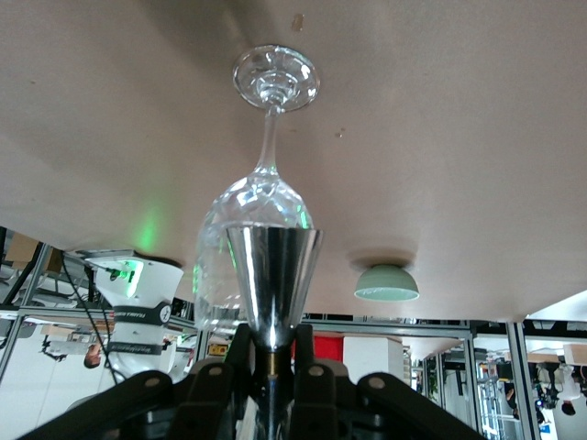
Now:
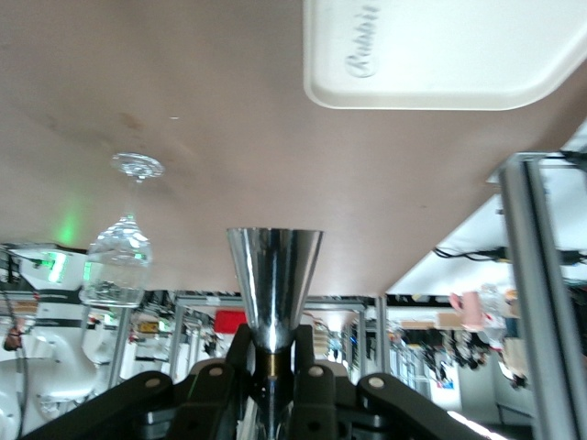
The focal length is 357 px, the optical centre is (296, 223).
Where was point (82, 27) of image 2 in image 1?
out of view
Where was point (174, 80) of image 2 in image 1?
out of view
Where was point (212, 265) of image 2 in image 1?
[315, 278]
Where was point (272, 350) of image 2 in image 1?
moved
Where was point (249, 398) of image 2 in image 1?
moved
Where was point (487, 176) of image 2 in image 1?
out of view
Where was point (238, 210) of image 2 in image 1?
[402, 180]
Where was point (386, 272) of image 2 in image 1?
[553, 288]
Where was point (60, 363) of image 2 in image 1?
hidden
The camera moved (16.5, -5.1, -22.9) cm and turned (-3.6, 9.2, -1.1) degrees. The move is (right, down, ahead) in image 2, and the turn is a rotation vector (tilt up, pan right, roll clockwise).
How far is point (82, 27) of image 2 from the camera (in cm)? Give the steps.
Same point in image 1: out of view, so can't triangulate
Depth ~ 28.4 cm
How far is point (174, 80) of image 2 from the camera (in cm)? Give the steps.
Same point in image 1: out of view, so can't triangulate
Depth ~ 33.8 cm
